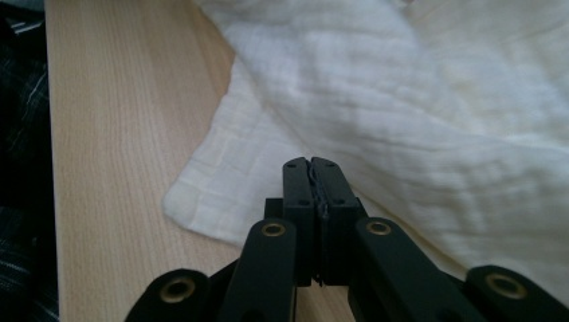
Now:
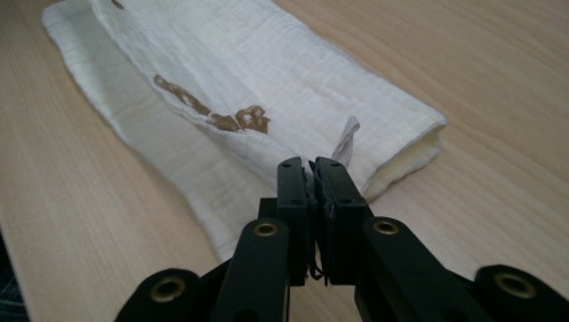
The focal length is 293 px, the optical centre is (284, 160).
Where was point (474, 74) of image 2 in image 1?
out of view
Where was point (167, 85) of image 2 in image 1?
moved
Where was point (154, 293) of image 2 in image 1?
on the gripper
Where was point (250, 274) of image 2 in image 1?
on the gripper
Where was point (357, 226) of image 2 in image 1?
on the gripper
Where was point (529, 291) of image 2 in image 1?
on the gripper
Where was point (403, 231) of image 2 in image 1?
on the gripper
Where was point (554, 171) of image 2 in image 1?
out of view
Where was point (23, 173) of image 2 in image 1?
[99, 238]
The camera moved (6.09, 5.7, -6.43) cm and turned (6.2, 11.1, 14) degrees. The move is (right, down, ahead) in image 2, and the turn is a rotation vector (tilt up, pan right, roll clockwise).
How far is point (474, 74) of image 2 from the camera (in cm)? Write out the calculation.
Match in image 1: out of view, so can't triangulate
Depth ≈ 20.2 cm
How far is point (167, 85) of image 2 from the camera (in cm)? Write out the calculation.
Match in image 1: it moved, so can't triangulate
Depth ≈ 19.3 cm
